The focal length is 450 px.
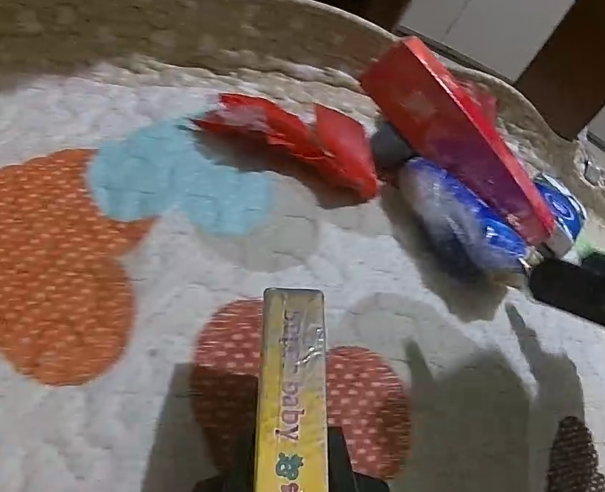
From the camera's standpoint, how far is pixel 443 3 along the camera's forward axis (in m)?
1.376

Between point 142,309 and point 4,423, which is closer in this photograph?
point 4,423

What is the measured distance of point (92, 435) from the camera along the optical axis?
0.421ft

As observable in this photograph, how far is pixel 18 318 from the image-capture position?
0.465 feet

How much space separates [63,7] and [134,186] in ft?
0.478

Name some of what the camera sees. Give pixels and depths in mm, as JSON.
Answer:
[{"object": "thin yellow box", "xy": [292, 423], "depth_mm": 92}]

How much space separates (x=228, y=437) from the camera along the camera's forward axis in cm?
14.3

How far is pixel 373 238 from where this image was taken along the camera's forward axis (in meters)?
0.224

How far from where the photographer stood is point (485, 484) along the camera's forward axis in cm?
16.8

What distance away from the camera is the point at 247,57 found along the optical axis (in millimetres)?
268

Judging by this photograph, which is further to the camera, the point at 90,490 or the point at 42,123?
the point at 42,123

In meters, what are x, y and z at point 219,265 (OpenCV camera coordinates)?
(-0.034, 0.007, 0.183)

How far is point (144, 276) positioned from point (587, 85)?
372 millimetres

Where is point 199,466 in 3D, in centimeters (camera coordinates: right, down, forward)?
(-3.4, 7.2, 13.4)

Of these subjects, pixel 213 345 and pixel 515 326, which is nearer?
pixel 213 345

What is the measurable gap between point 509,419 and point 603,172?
375 millimetres

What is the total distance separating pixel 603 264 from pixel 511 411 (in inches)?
3.63

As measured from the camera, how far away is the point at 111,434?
0.131m
